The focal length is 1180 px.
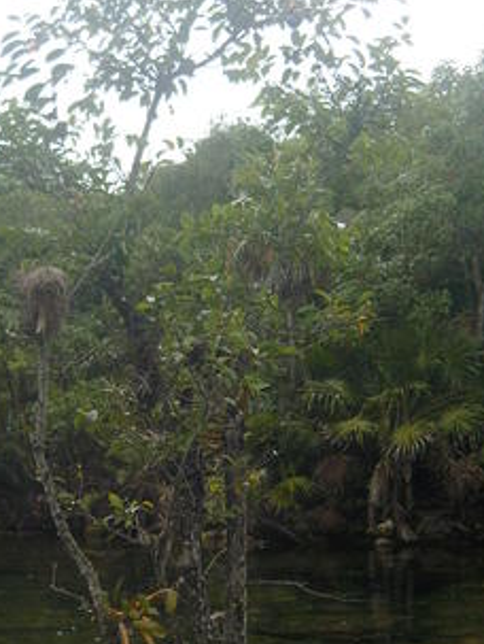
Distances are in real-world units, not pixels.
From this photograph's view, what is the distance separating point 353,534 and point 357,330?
2378 centimetres

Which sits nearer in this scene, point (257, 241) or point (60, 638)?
point (257, 241)

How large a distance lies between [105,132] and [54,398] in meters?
3.33

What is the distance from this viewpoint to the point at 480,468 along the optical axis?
29636 millimetres

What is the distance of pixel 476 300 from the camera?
32970 mm

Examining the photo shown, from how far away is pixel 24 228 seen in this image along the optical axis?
8.38m

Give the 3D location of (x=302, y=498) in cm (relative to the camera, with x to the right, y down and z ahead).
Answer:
(163, 478, 3204)

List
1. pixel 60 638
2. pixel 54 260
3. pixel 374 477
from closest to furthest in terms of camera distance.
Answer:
pixel 54 260
pixel 60 638
pixel 374 477

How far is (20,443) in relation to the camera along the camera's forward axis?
36.3m

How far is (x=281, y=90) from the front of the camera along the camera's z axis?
346 inches

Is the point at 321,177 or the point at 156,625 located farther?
the point at 321,177

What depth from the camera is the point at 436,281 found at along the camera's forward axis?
110 feet

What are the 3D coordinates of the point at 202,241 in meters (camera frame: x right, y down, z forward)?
(-0.28, -0.57, 8.39)

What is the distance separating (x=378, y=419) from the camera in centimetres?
2909

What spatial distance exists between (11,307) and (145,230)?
1628mm

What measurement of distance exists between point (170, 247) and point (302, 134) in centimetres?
130

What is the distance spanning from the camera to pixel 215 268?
7609 mm

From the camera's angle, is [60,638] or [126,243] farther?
[60,638]

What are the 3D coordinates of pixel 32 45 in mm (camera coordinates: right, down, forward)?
(-1471, -1939, 8288)

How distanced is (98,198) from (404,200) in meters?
19.8

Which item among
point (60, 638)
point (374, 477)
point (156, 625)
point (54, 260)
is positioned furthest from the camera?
point (374, 477)

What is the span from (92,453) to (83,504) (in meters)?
27.2

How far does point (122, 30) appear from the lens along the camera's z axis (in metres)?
8.37
